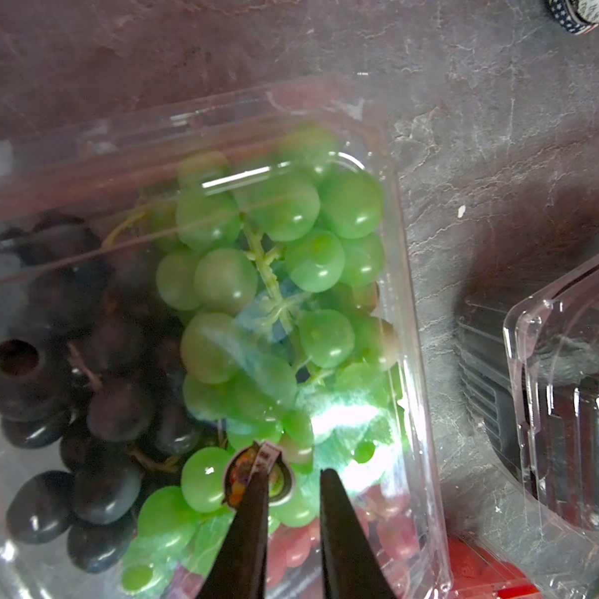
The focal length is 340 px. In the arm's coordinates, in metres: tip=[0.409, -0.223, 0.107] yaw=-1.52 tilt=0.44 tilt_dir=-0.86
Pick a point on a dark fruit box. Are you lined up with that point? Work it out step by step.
Dark fruit box: at (234, 217)
Where the gripper would land: (292, 480)
Offset right in the picture ≈ -0.011 m
Offset up in the picture ≈ 0.070 m
Picture right, in the arm's axes = (cos(yaw), sin(yaw)) = (cos(-1.52), sin(-1.52)) = (0.051, -0.999)
Picture up, in the arm's axes = (-sin(yaw), cos(yaw)) = (0.999, 0.051)
Move = offset right × picture right + offset up × picture up = -0.011 × (0.051, -0.999) + 0.070 × (0.999, 0.051) = (0.069, 0.015) m
New position = tip + move = (0.409, -0.223) + (0.069, 0.015) = (0.478, -0.208) m
Length of the move = √(0.069² + 0.015²) = 0.071 m
Lined up (within 0.02 m)? 0.071 ≥ 0.02, so no
